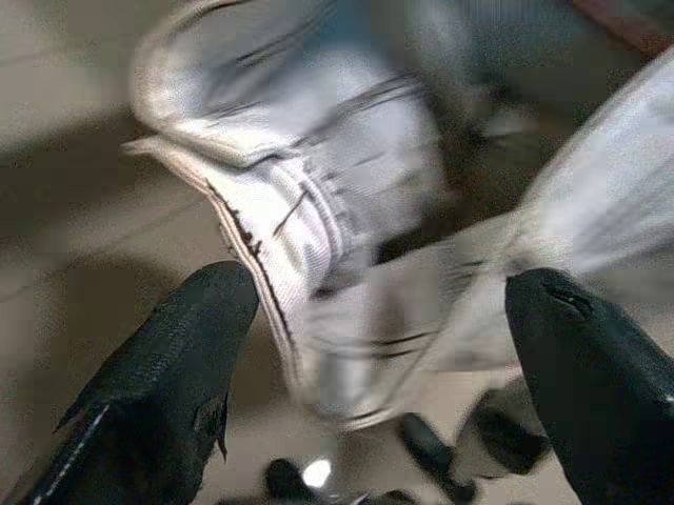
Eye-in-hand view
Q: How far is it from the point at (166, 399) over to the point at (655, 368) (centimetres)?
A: Estimated: 7.2 cm.
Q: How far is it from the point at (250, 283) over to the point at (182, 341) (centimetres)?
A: Estimated: 3.5 cm.
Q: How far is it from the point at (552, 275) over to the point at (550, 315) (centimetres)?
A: Estimated: 1.3 cm.
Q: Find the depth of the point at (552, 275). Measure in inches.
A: Looks like 3.5 in.
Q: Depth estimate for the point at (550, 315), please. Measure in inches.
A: Roughly 3.2 in from the viewpoint.
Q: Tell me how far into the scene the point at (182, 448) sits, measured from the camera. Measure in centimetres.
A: 6.6 cm from the camera.
